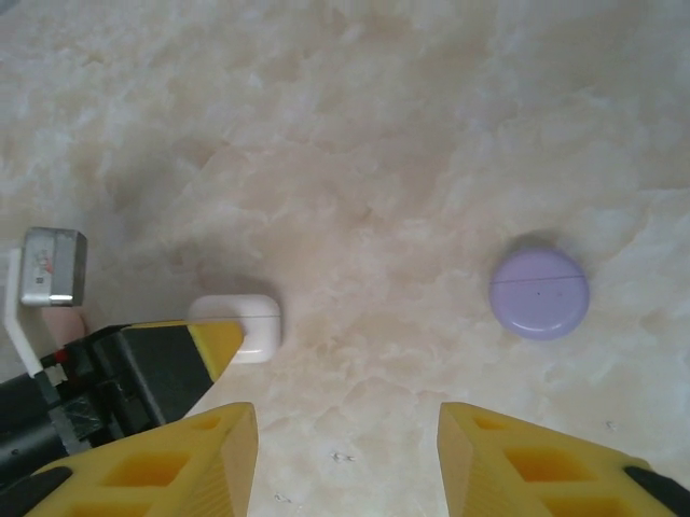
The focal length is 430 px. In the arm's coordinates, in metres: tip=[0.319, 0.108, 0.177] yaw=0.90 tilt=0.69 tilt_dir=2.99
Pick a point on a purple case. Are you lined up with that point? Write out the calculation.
Purple case: pixel (539, 292)
Going straight down, the gripper lands at: (454, 358)
Error right in the image ≈ 0.047 m
Error up in the image ≈ 0.036 m
Image right, in the arm's axes = (cos(yaw), sin(yaw)) = (cos(0.90), sin(0.90)) = (0.622, 0.783)
Image up, in the arm's axes = (-sin(yaw), cos(yaw)) = (-0.783, 0.622)
Move = error right × image right + error up × image up = 0.047 × (0.622, 0.783) + 0.036 × (-0.783, 0.622) = (0.001, 0.059) m
New position = tip + move = (0.319, 0.108) + (0.001, 0.059) = (0.320, 0.167) m
Distance to move = √(0.001² + 0.059²) = 0.059 m
Lined up (within 0.02 m)? 0.059 ≥ 0.02, so no
